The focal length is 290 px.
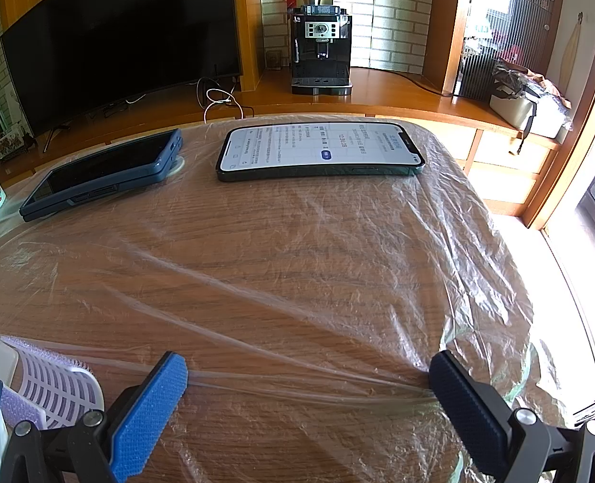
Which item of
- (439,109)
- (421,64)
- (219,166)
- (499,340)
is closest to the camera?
(499,340)

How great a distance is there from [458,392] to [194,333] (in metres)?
0.110

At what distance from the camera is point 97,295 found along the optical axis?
0.136m

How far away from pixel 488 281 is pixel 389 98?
1075 millimetres

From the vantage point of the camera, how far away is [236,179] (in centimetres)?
19.3

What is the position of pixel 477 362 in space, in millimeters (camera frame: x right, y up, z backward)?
(80, -52, -104)

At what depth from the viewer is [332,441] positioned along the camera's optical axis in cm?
8.9

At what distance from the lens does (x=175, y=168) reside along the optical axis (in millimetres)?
210

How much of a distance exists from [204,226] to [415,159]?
15.1 cm

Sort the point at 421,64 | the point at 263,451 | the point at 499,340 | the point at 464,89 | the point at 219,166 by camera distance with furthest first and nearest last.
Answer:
the point at 421,64 → the point at 464,89 → the point at 219,166 → the point at 499,340 → the point at 263,451

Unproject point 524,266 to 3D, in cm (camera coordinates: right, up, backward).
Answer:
(107.2, -8.6, -108.5)

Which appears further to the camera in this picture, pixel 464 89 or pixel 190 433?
pixel 464 89

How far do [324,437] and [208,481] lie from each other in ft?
0.159

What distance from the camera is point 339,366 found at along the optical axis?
4.31 inches

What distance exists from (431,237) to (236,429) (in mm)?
138

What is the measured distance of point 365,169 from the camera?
190mm

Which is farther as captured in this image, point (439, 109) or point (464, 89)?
point (464, 89)

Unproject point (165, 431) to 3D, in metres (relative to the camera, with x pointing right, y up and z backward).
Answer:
(-0.055, -0.074, -0.092)

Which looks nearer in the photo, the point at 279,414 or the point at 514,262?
the point at 279,414

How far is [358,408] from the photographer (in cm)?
9.8

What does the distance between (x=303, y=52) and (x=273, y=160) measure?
0.977m

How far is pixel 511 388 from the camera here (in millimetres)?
93

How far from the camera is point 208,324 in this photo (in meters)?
0.124
